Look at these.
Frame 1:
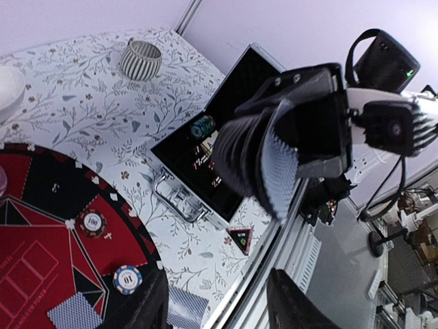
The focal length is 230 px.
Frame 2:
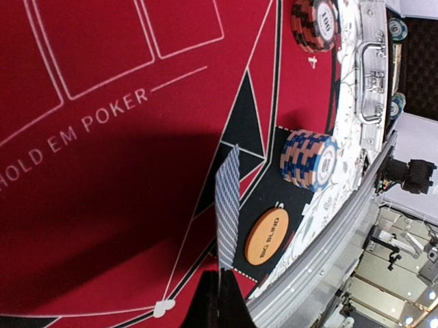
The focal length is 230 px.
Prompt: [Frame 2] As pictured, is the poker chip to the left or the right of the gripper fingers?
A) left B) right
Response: B

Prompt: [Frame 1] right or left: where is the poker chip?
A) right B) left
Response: B

